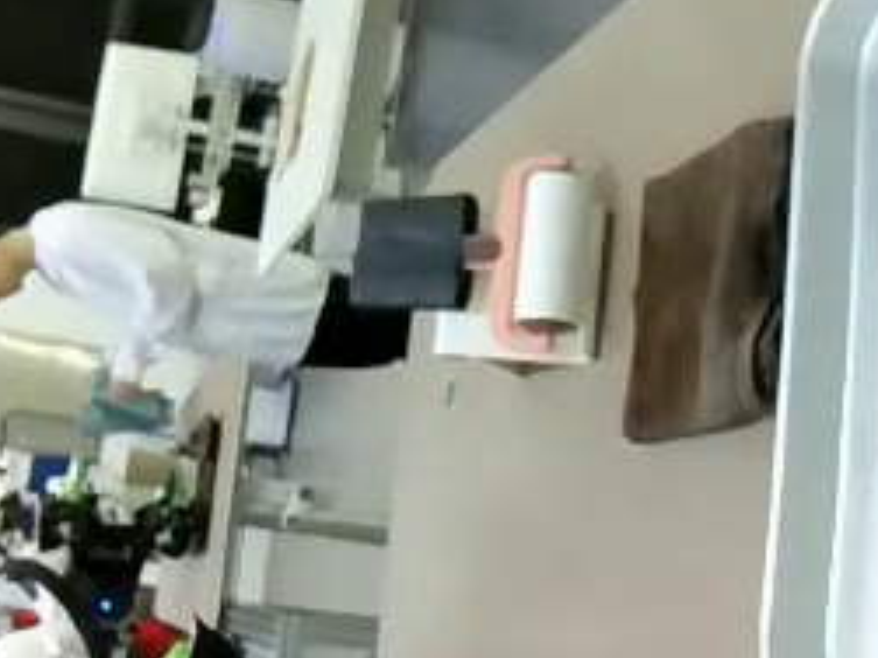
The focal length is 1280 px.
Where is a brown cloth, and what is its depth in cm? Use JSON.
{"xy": [715, 215], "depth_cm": 69.4}
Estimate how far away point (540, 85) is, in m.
1.056
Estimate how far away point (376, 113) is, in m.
2.119
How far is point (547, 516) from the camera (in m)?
0.881
